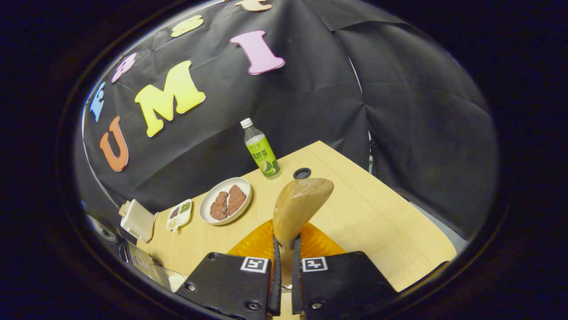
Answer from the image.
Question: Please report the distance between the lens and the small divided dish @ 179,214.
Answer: 15.9 inches

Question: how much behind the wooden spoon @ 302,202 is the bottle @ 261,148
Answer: 11.9 inches

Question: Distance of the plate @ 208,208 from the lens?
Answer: 15.6 inches

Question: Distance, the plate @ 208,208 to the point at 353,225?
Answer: 16.5 inches

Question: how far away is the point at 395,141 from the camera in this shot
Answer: 22.3 inches

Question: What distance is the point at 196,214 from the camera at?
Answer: 16.0 inches

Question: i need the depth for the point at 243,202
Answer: 14.1 inches

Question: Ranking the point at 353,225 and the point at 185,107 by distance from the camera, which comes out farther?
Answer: the point at 185,107

